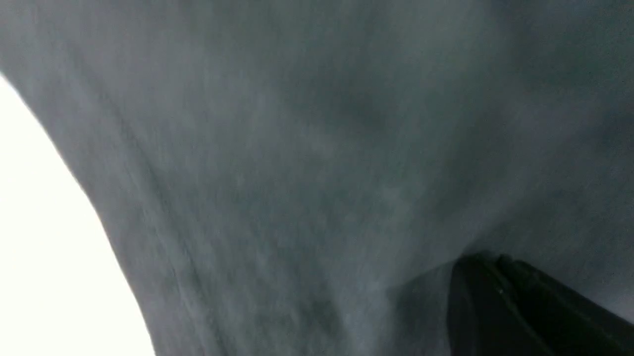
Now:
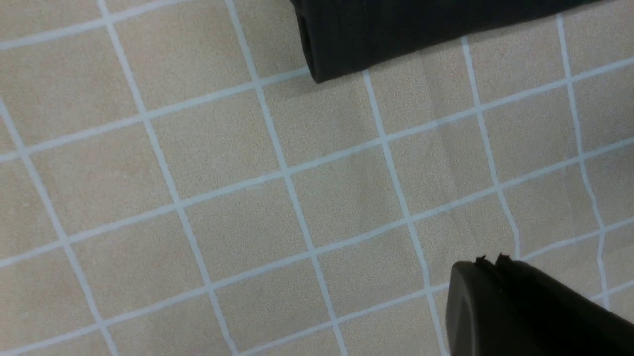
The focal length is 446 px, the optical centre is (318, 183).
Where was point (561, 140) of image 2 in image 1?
out of view
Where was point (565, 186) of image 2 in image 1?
out of view
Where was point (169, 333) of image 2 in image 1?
out of view
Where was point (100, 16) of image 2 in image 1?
out of view
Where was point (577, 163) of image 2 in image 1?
out of view
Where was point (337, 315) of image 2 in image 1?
out of view
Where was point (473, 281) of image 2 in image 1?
on the gripper
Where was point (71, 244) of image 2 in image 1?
out of view
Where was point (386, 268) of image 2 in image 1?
out of view
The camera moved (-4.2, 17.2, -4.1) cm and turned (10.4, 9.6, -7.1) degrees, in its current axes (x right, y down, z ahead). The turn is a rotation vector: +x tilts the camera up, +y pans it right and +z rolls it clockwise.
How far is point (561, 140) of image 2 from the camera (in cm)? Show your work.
Match in image 1: out of view, so can't triangulate
Estimated depth ≈ 22.0 cm
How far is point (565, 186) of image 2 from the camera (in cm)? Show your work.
Match in image 1: out of view, so can't triangulate
Estimated depth ≈ 22.5 cm
